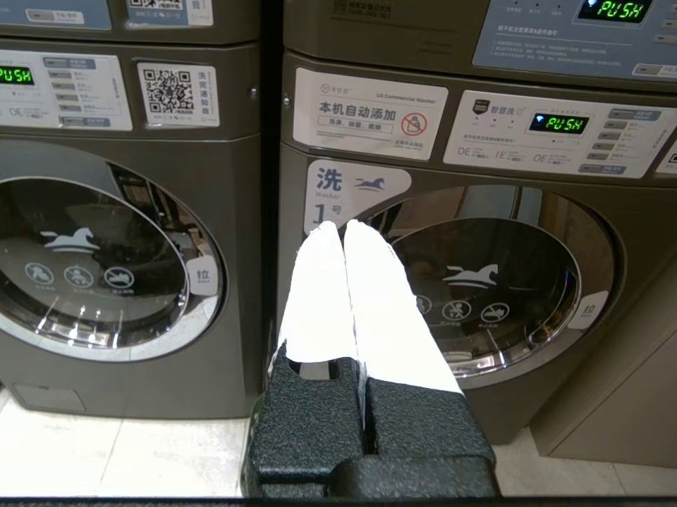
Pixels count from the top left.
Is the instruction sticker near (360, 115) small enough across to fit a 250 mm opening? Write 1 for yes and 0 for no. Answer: 1
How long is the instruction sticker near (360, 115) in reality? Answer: 194 mm
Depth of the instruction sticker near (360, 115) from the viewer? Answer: 613 mm
